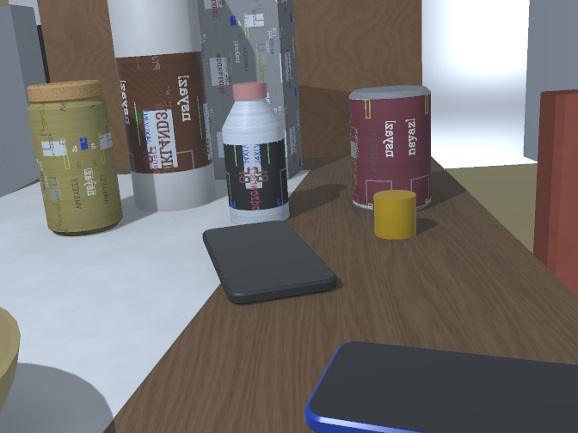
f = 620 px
- Who's farther from the camera here, the surface at (408, 390) or the phone at pixel (266, 263)? Reply in plain English.
- My answer is the phone at pixel (266, 263).
- Give the depth of the jar at pixel (75, 156) relative to the camera. Reply in plain English.
- Maybe 53.9 centimetres.
- Is the surface at (156, 303) farther from the camera than the surface at (532, 429), or is it the other way around? Reply in plain English.
- The more distant is the surface at (156, 303).
- Could you work out the distance between the cylinder at pixel (395, 214) and the can at pixel (390, 143)? Reply in plain English.
- roughly 8.4 centimetres
- distance camera the can at pixel (390, 143)
Reply in plain English.
- Depth: 54.9 centimetres.
- the depth at the surface at (415, 423)? Reply in plain English.
- I'd say 25.1 centimetres.
